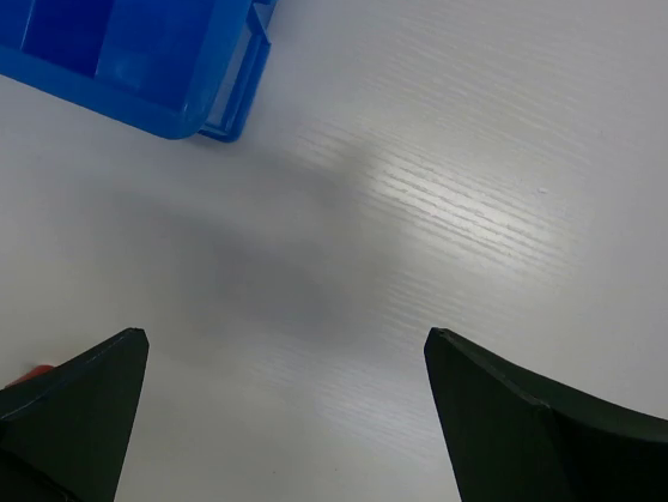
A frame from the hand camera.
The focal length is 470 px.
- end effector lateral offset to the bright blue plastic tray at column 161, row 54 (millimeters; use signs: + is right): -65
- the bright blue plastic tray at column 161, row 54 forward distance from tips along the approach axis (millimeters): 164
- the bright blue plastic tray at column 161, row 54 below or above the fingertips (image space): above
